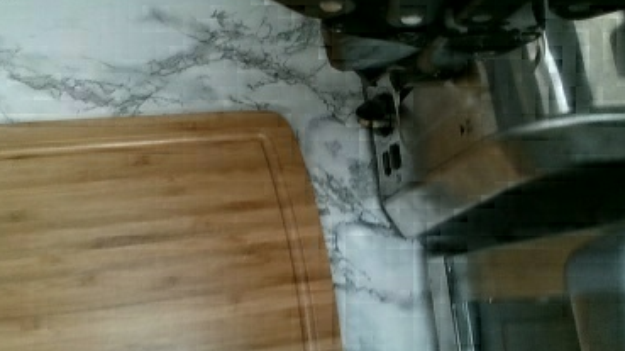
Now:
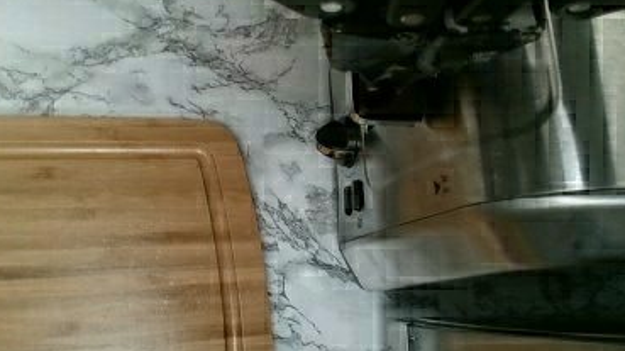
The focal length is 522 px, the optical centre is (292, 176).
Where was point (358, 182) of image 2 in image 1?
[394, 146]
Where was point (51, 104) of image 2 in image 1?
[137, 108]
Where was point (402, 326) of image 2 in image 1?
[440, 259]
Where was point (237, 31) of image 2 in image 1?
[279, 36]
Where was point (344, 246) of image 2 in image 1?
[386, 202]
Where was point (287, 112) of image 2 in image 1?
[326, 100]
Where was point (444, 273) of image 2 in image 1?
[471, 199]
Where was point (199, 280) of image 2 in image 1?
[270, 239]
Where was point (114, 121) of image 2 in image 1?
[190, 116]
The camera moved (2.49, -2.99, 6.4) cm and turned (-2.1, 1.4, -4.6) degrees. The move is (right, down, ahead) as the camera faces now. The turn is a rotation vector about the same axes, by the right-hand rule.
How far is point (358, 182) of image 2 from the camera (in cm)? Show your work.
Match in image 1: (394, 146)
Lens distortion: small
Without the rotation = (394, 146) rotated by (2.1, -1.4, 4.6) degrees = (384, 135)
Parallax in y = 135 - 182 = -47 px
Pixels from centre = 135 - 176 = -41 px
Depth = (focal length · move down - pixels from centre · move ahead) / parallax = (522 · (-2.99) - (-41) · 6.4) / (-47) = (-1560.78 - (-262.4)) / (-47) = -1298.38 / (-47) = 27.6 cm
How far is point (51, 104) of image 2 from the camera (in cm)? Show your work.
Match in image 1: (137, 108)
Lens distortion: small
Without the rotation = (137, 108) rotated by (2.1, -1.4, 4.6) degrees = (129, 75)
Parallax in x = 129 - 51 = 78 px
Pixels from centre = 129 - 292 = -163 px
Depth = (focal length · move right - pixels from centre · move ahead) / parallax = (522 · 2.49 - (-163) · 6.4) / 78 = (1299.78 - (-1043.2)) / 78 = 2342.98 / 78 = 30.0 cm
